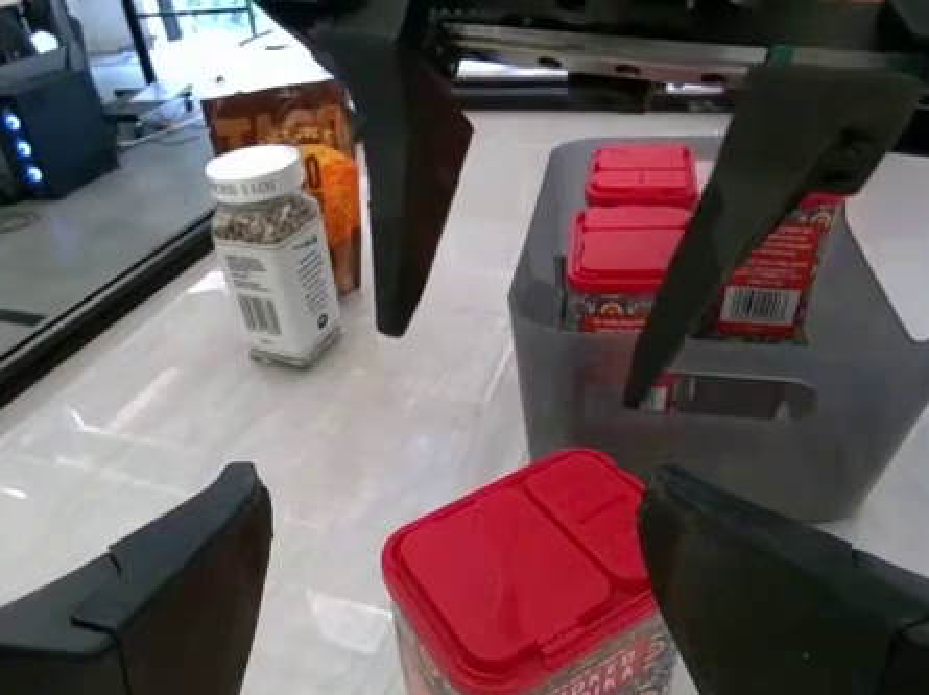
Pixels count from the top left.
1. Given the grey tray at pixel (854, 397), is the loose red container at pixel (535, 585) left or right of it in the image?
Left
2. hey, quick one: if someone slid the loose red container at pixel (535, 585) over to the grey tray at pixel (854, 397), would it be getting closer to the camera or farther from it?
Farther
3. On the screen, which way vertically is the grey tray at pixel (854, 397) from the loose red container at pixel (535, 585)? Up or down?
Up
